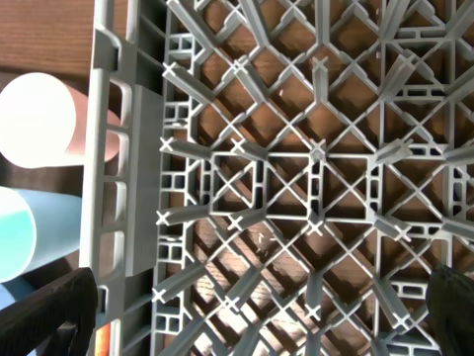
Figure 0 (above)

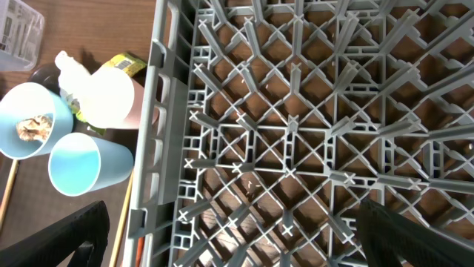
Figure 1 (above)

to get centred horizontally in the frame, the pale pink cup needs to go right.
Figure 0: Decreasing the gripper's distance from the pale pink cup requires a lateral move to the left.
